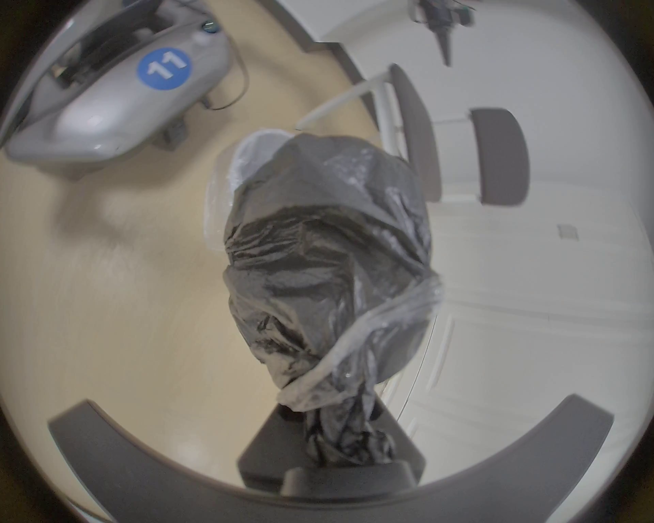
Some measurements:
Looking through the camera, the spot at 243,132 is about 17.8 inches away.
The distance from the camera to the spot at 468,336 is 19.7 inches.
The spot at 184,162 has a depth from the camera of 13.8 inches.
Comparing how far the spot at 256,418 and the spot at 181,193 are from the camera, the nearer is the spot at 181,193.
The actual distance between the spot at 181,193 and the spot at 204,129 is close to 8.0 inches.
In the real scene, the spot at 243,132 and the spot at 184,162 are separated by 8.3 inches, point to point.
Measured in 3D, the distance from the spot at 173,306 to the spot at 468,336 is 36.8 inches.
